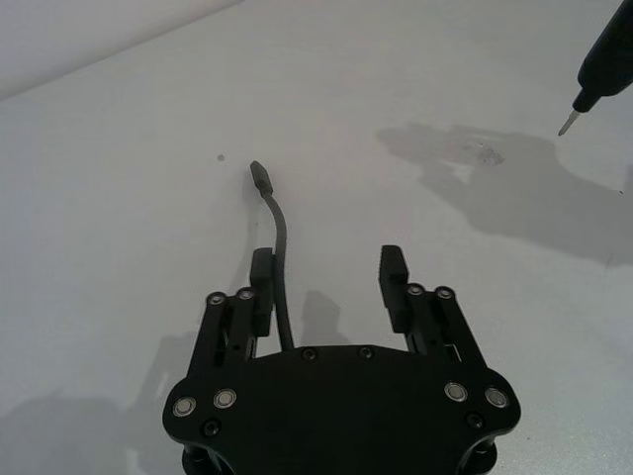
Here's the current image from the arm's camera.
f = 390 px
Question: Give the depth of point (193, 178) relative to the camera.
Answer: 32.0 cm

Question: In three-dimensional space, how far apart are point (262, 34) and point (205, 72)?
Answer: 8.9 cm

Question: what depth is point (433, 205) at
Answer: 28.8 cm

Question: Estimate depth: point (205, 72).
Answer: 40.0 cm

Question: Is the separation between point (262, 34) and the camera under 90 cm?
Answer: yes

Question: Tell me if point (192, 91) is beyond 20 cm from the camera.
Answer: yes

